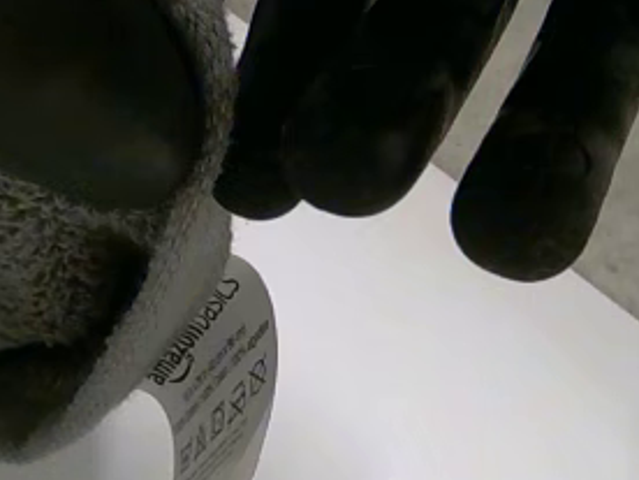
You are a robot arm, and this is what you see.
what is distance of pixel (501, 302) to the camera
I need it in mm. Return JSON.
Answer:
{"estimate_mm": 556}
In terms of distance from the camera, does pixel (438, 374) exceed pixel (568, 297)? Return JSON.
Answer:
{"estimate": false}
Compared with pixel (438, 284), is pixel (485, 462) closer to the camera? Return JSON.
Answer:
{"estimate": true}
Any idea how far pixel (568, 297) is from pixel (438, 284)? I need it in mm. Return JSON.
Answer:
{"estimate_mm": 144}
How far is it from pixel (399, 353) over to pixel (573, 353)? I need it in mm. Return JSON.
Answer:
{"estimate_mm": 168}
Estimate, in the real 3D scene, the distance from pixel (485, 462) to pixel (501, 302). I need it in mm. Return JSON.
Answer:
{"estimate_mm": 185}
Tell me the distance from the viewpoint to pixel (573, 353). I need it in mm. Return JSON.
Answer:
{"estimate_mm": 549}
